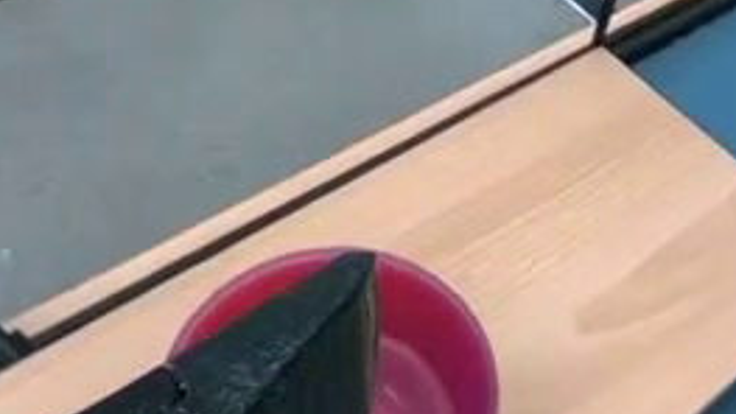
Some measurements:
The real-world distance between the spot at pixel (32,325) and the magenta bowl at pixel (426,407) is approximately 19 centimeters.
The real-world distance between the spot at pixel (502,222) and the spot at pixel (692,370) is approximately 12 centimeters.
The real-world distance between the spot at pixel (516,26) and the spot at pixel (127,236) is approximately 80 centimeters.
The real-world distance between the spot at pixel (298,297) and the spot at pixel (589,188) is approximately 39 centimeters.
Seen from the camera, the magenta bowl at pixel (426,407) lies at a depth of 36 centimeters.
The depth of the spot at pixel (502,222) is 45 centimeters.
